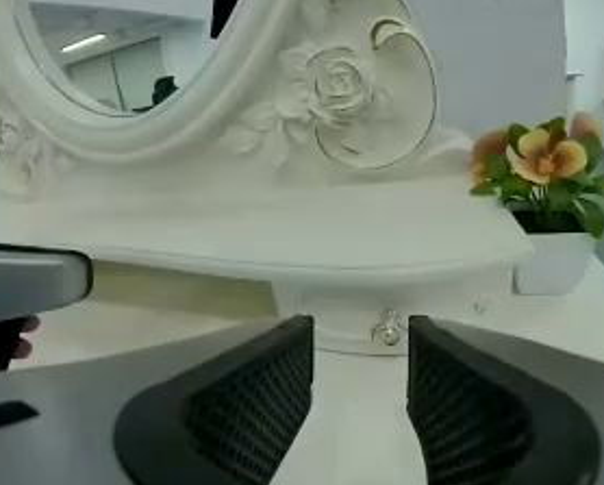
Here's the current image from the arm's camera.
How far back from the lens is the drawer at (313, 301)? Maybe 9.4 in.
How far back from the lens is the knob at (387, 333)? Maybe 9.1 in.
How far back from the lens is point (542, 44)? Maybe 8.8 in.
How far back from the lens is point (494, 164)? Maybe 9.4 in.
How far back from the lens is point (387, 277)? Maybe 7.5 in.
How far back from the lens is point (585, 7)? Maybe 71.9 in.
